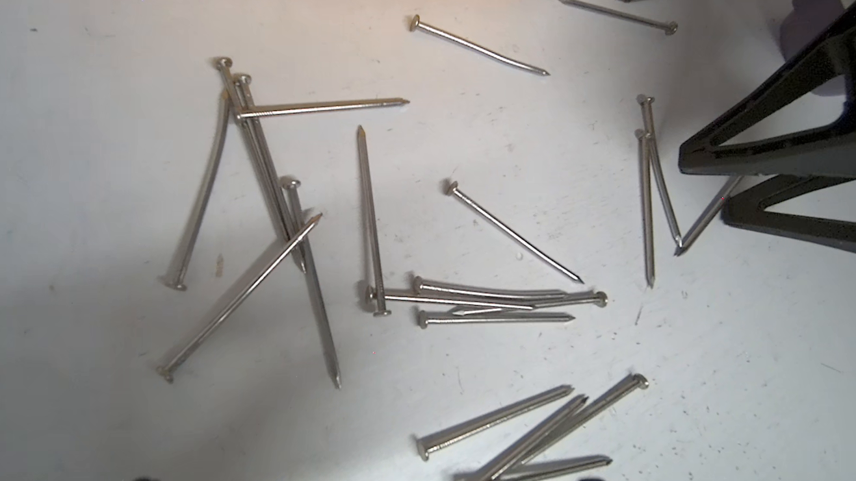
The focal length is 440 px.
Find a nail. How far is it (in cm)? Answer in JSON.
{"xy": [452, 187], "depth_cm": 18.7}
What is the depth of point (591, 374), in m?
0.192
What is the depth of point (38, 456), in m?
0.131
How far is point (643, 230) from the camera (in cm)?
21.7
